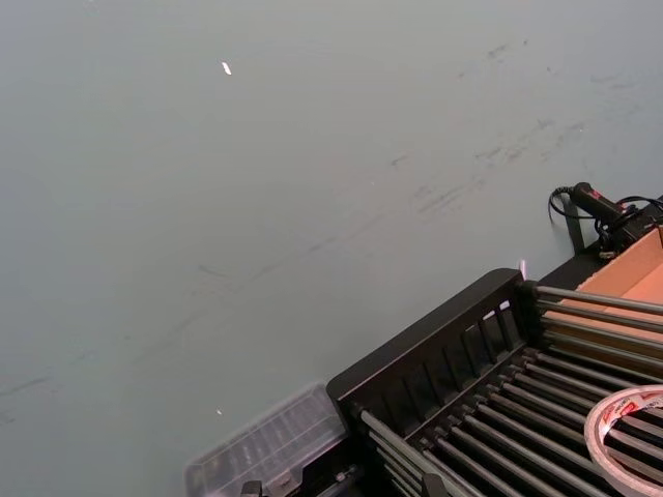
the depth at point (383, 254)?
Approx. 0.463 meters.
Is point (396, 421) more distant from the camera than 0.9 meters? (Y/N)
N.
Which is closer to where the photo was taken from, point (89, 228) or point (635, 409)?
Point (635, 409).
